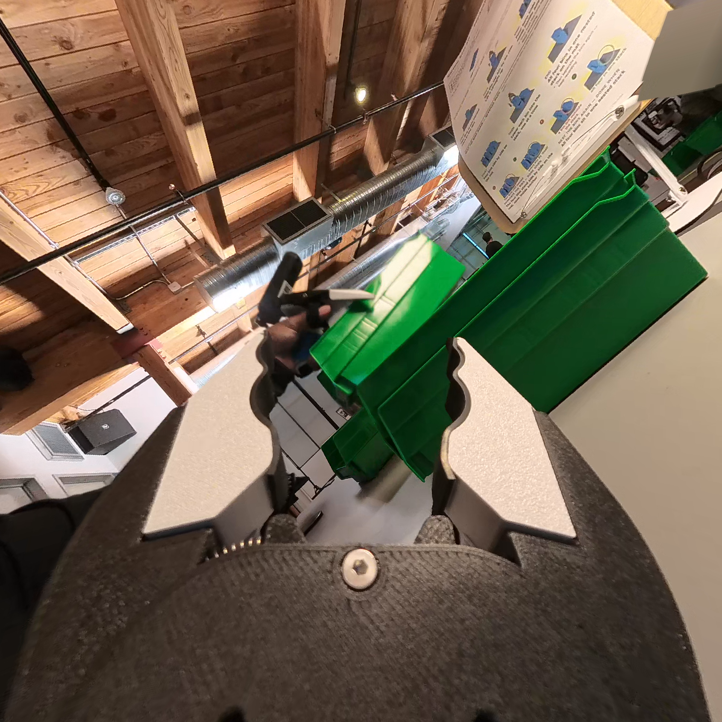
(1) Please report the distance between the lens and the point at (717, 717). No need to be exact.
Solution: approx. 3 inches
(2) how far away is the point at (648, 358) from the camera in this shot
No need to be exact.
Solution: approx. 8 inches
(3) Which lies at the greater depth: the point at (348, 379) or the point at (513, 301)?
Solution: the point at (348, 379)
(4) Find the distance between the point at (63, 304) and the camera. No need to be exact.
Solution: approx. 108 inches
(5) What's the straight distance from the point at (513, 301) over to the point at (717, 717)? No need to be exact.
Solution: approx. 9 inches
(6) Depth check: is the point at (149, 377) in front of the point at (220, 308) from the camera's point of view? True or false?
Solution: false
